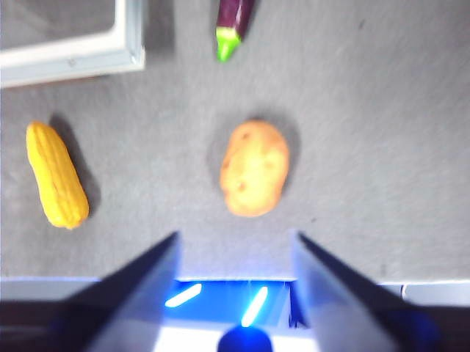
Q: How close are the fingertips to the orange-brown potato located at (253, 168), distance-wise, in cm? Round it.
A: about 17 centimeters
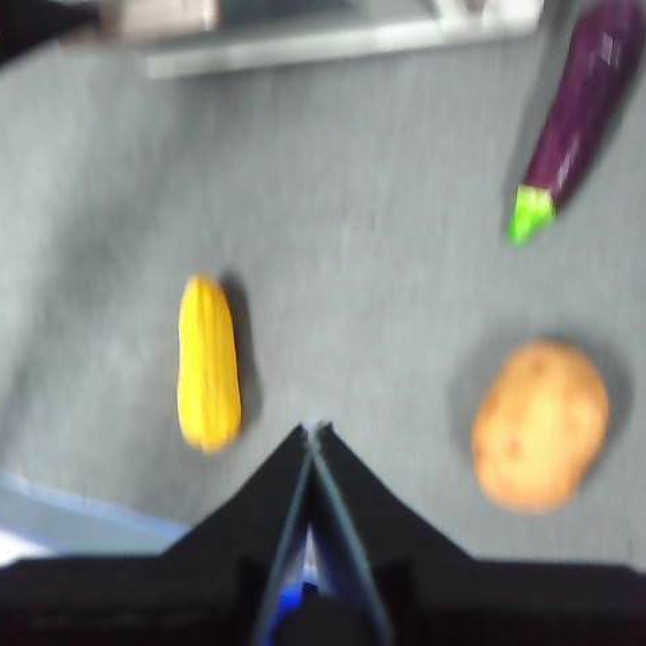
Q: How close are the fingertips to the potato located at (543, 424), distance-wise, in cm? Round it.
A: about 22 centimeters
